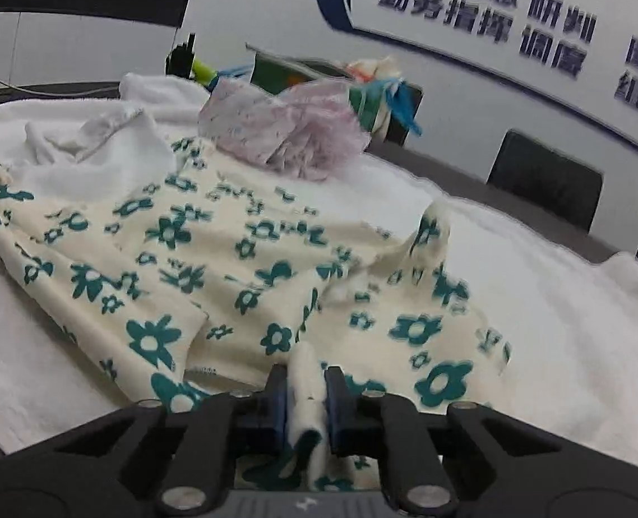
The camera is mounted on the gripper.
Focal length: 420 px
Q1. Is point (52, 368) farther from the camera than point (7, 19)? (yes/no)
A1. no

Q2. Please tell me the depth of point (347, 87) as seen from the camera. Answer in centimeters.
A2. 53.7 centimeters

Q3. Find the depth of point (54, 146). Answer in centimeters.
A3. 36.4 centimeters

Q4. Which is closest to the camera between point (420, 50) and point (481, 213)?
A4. point (481, 213)

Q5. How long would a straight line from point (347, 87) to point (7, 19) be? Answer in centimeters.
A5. 185.0 centimeters

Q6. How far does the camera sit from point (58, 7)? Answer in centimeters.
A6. 149.6 centimeters

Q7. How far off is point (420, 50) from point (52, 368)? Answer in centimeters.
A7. 265.4 centimeters

